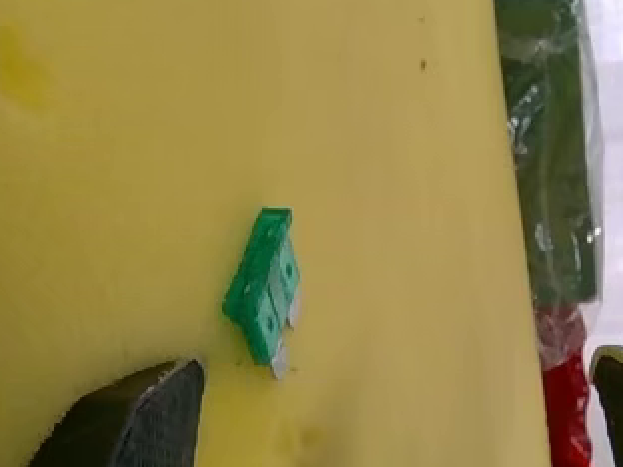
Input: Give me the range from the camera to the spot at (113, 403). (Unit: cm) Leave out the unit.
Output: 7.2
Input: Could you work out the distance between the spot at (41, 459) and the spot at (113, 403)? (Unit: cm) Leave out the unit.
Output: 0.8
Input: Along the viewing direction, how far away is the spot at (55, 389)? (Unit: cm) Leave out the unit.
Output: 7.1
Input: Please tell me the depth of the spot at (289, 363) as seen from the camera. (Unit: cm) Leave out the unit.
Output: 12.1
